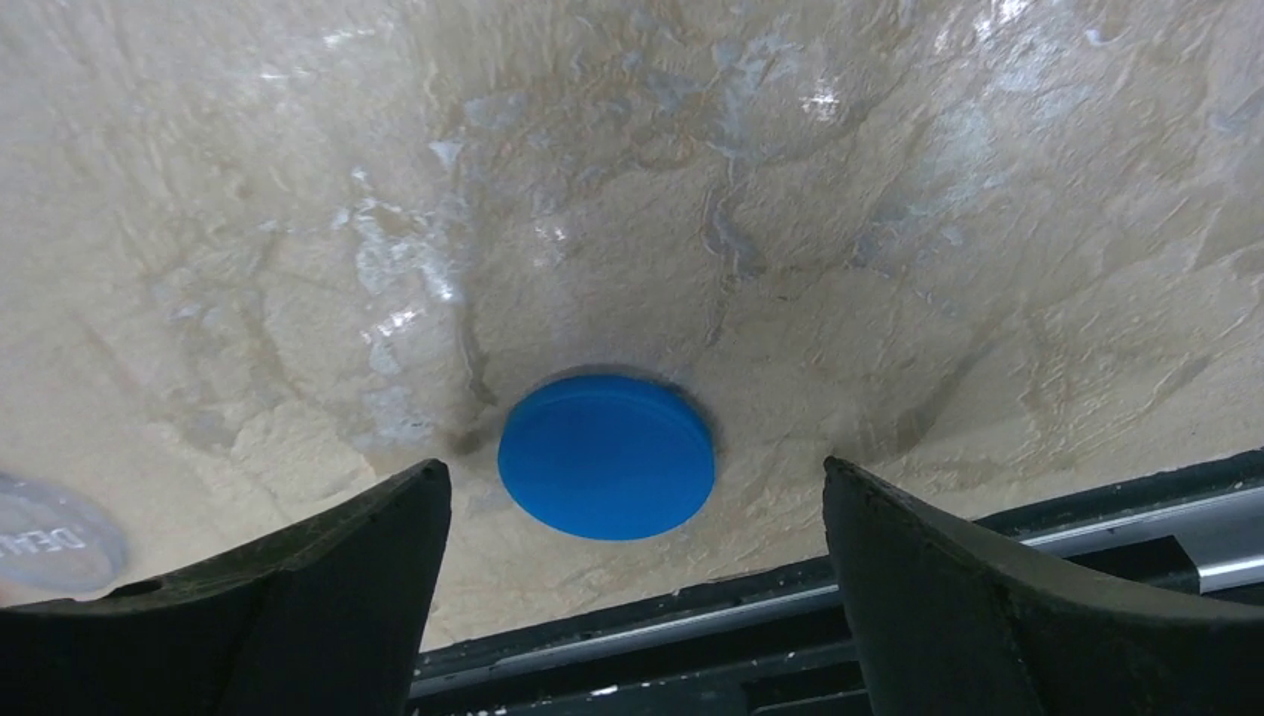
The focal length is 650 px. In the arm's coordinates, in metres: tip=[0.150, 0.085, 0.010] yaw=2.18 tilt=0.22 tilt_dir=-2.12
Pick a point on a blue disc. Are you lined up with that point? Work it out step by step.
Blue disc: at (605, 455)
Going straight down, the gripper lands at: (636, 476)
Offset right in the image ≈ -0.008 m
Offset up in the image ≈ 0.007 m
Image right, in the arm's axes = (cos(yaw), sin(yaw)) = (cos(2.18), sin(2.18)) = (-0.572, 0.820)
Image up, in the arm's axes = (-sin(yaw), cos(yaw)) = (-0.820, -0.572)
Move = offset right × image right + offset up × image up = -0.008 × (-0.572, 0.820) + 0.007 × (-0.820, -0.572) = (-0.001, -0.011) m
Target = tip + move = (0.150, 0.085) + (-0.001, -0.011) = (0.149, 0.074) m
Distance to move = √((-0.001)² + (-0.011)²) = 0.011 m
Lined up (within 0.02 m)? 0.011 < 0.02, so yes
